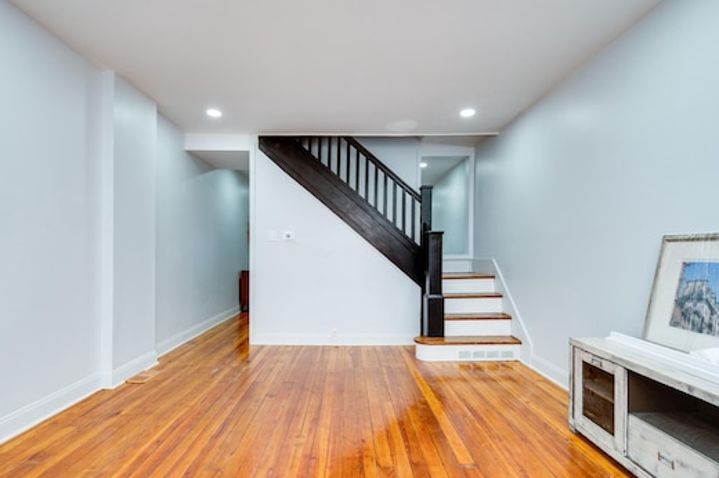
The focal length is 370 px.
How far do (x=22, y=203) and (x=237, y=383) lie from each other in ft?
6.32

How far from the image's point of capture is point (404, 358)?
382 cm

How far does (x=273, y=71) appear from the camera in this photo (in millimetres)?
2866

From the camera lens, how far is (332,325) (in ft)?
14.4

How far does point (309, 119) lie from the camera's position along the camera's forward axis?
3901 mm

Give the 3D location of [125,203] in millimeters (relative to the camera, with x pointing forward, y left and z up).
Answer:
(2983, 1950, 286)

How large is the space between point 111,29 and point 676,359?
3581mm

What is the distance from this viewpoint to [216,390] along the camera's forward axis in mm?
2803

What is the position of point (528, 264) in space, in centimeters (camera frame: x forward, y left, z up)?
(360, -162, -26)

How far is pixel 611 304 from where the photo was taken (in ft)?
8.10

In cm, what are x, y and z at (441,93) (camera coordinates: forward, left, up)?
(330, -71, 126)

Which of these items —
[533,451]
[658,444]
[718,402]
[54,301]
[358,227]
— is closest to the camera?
[718,402]

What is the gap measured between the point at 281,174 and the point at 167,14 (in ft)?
7.69

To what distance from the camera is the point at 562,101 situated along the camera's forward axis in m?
3.12

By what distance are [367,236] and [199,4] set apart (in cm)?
281

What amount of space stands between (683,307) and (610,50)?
1.75 m

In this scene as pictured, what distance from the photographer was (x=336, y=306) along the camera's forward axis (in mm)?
4426

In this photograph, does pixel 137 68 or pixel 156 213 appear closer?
pixel 137 68

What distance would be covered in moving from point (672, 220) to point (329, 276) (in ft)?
10.5

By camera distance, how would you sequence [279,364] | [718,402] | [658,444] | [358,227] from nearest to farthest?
[718,402], [658,444], [279,364], [358,227]

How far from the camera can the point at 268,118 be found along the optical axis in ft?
12.6

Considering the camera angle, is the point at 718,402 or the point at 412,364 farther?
the point at 412,364

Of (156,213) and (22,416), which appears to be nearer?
(22,416)
